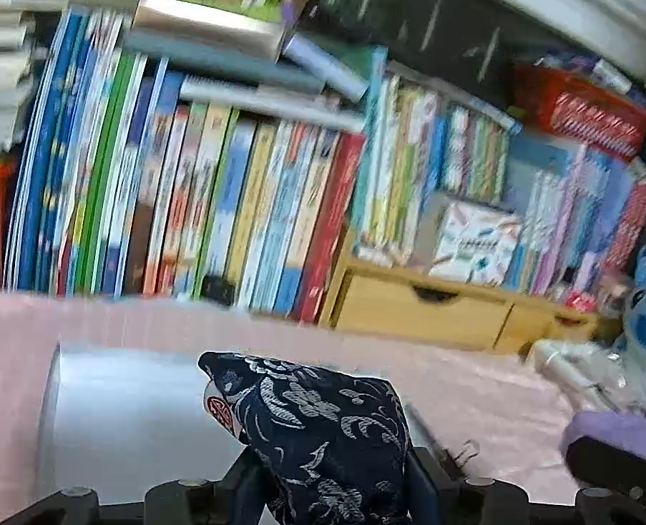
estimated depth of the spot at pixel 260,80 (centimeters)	54.3
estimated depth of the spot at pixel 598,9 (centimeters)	75.8
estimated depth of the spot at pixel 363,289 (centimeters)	62.3
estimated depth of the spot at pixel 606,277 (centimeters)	76.7
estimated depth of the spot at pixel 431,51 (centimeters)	84.7
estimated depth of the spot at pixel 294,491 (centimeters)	12.1
